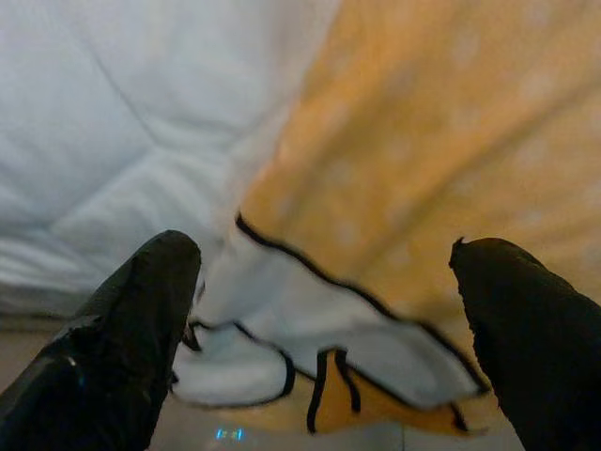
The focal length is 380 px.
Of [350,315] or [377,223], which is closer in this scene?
[377,223]

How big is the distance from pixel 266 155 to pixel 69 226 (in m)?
0.116

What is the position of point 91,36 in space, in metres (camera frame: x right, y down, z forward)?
(-0.108, -0.097, 0.196)

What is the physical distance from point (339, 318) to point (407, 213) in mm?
75

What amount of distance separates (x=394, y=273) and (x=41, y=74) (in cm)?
20.4

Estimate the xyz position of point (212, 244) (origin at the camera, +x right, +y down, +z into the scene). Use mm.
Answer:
(-49, 13, 213)

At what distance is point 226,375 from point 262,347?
0.041 metres

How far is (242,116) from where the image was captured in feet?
0.644

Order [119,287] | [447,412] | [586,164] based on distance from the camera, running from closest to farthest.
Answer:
[119,287]
[586,164]
[447,412]

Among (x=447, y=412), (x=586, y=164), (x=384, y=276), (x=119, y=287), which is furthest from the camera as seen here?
(x=447, y=412)

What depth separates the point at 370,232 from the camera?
0.584 feet

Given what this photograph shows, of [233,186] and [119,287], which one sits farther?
[233,186]

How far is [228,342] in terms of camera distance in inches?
9.28

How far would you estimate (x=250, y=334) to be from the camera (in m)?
0.231

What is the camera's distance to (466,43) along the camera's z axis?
145 millimetres

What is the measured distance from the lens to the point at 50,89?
19.1 cm

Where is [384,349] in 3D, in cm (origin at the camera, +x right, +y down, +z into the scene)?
(4.8, 7.2, 21.3)

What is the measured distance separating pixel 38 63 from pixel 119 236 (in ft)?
0.317

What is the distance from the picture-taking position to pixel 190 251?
0.098 m

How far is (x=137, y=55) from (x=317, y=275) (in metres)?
0.147

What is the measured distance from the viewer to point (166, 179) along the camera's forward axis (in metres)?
0.200

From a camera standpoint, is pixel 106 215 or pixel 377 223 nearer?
pixel 377 223

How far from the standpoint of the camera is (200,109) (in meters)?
0.196
